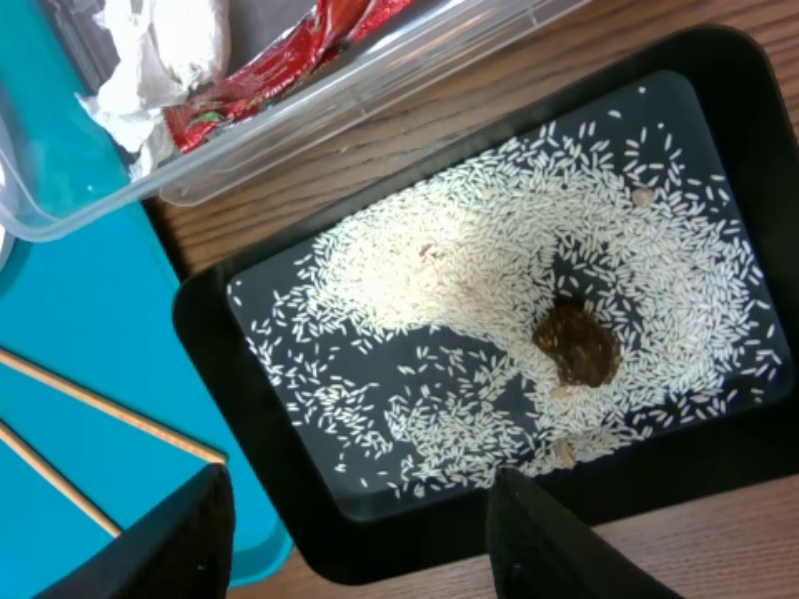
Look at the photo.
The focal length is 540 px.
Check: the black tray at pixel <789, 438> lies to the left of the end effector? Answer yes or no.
No.
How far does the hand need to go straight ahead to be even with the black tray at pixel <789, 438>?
13 centimetres.
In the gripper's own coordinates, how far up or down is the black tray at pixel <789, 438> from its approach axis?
Down 9 centimetres.
